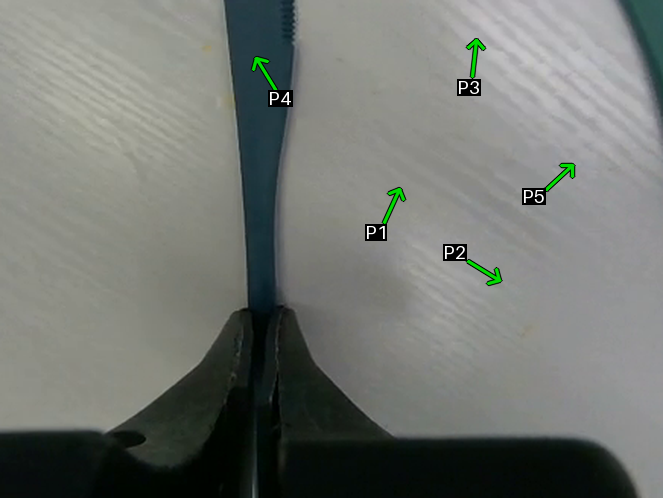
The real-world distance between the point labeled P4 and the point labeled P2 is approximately 76 mm.
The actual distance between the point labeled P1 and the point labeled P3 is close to 35 mm.
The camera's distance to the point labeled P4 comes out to 125 mm.
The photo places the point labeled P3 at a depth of 125 mm.
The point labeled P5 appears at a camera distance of 135 mm.
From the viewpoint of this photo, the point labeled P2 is 146 mm away.
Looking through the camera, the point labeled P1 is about 137 mm away.
